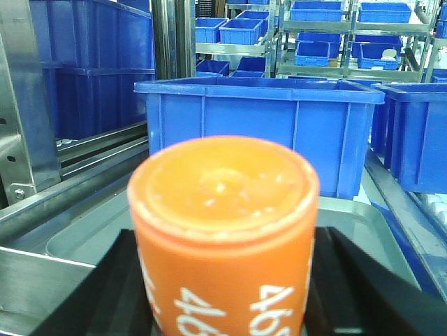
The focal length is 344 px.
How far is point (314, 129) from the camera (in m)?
0.491
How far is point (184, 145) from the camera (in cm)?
9.7
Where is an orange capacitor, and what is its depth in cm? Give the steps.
Pixel: (223, 210)
Opposite edges: (135, 235), (313, 235)
Apparent span = 313 − 135 = 178 px
True span ≈ 4.2 cm
Distance from the camera = focal length × true span ÷ apparent span = 344 × 4.2 ÷ 178 = 8.1 cm
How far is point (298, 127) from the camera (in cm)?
49.6
